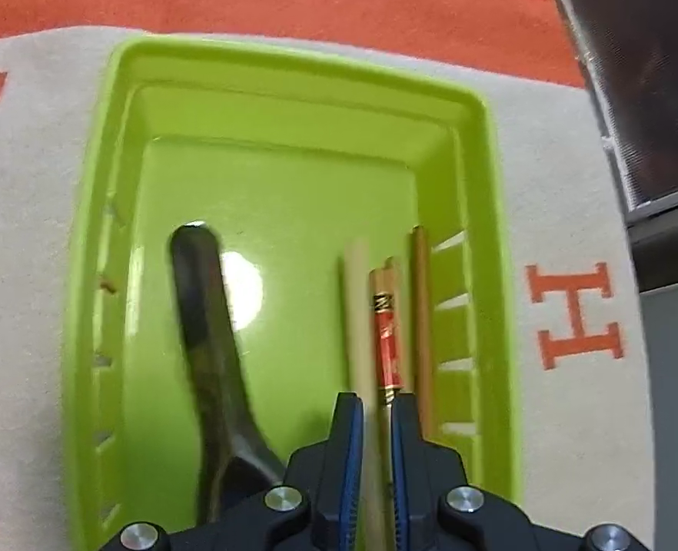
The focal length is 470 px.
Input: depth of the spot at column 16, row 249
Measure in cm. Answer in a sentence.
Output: I'd say 12.9cm.
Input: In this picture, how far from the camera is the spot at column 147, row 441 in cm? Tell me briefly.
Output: Approximately 12.8cm.
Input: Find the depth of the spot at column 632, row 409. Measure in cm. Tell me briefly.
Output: Depth: 17.8cm.
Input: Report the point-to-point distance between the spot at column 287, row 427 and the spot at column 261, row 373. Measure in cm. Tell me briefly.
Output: ~1.9cm
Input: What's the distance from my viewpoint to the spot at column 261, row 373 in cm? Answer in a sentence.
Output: I'd estimate 14.3cm.
